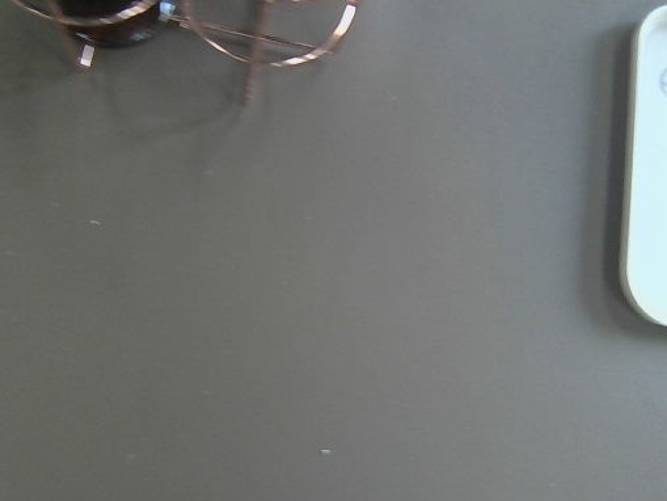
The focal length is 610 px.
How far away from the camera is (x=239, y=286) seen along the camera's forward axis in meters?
0.334

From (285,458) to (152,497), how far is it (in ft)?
0.225

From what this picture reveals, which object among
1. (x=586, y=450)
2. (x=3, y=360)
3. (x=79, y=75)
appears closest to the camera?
(x=3, y=360)

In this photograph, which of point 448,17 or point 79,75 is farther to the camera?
point 448,17

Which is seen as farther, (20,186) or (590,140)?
(590,140)

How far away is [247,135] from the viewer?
0.349 m

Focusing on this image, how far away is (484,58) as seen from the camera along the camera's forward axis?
1.276 feet

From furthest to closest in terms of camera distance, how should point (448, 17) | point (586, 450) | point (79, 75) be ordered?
point (448, 17), point (586, 450), point (79, 75)

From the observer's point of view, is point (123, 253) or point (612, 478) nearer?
point (123, 253)

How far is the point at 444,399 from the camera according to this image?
1.144 ft

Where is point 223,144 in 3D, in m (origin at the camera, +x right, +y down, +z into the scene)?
(-0.061, -0.059, 0.345)

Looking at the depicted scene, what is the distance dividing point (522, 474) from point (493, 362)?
0.220 ft

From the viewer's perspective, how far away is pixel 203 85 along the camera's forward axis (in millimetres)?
348

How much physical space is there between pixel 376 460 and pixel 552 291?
0.149 meters

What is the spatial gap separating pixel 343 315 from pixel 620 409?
18.6 cm

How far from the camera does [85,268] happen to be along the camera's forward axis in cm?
31.9

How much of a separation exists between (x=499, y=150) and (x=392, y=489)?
21.4cm

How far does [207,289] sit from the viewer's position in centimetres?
33.0

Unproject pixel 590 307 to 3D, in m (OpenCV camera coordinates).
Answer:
(0.162, 0.036, 0.377)

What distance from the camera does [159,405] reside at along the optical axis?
316mm

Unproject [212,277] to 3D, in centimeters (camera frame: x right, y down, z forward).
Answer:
(-6.5, 1.5, 33.2)

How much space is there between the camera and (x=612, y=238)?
38.9 centimetres

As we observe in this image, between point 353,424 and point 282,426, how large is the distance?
3.9 cm
